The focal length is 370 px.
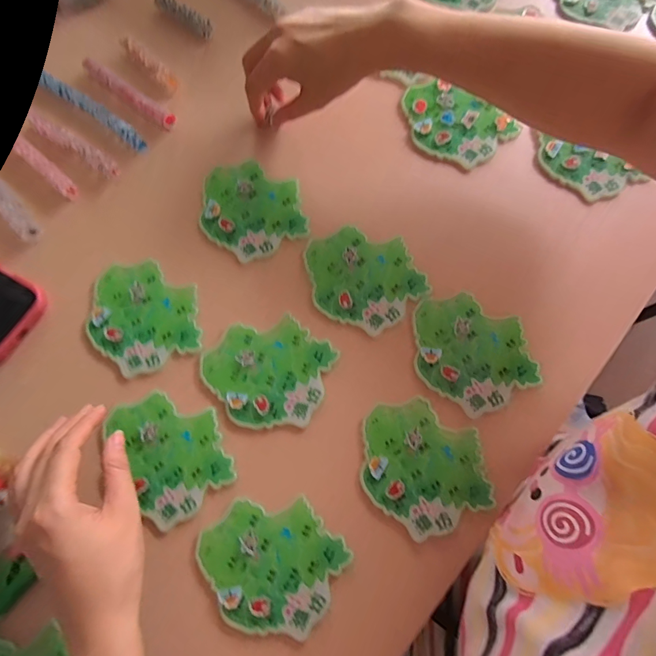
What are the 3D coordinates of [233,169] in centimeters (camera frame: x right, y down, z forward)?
(-9.4, -15.8, 37.3)

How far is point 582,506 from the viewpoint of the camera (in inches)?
8.56

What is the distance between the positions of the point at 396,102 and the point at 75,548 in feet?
1.52

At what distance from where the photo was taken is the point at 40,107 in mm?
386

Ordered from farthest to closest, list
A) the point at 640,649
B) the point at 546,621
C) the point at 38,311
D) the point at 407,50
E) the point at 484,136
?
the point at 484,136 → the point at 38,311 → the point at 407,50 → the point at 546,621 → the point at 640,649

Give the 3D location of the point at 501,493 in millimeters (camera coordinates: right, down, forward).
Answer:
(140, 134, 302)

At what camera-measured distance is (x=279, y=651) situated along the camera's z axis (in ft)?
0.91

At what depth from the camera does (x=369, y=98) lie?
38.8 cm

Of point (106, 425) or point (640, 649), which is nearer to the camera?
point (640, 649)

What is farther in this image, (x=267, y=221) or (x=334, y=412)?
(x=267, y=221)

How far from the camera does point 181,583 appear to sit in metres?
0.29

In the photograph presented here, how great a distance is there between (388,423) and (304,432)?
72 mm

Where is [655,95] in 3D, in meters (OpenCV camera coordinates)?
(0.227, -0.161, 0.258)

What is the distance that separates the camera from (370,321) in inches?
13.28

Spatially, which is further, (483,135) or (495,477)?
(483,135)

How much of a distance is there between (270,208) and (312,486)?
0.26 metres

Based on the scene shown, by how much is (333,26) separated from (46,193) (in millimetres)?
306

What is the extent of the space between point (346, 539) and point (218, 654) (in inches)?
4.77

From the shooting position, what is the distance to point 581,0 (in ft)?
1.35

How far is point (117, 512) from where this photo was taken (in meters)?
0.25

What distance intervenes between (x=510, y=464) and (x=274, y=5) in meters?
0.52

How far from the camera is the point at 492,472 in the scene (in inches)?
12.05

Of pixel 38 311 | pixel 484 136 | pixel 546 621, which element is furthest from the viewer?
pixel 484 136
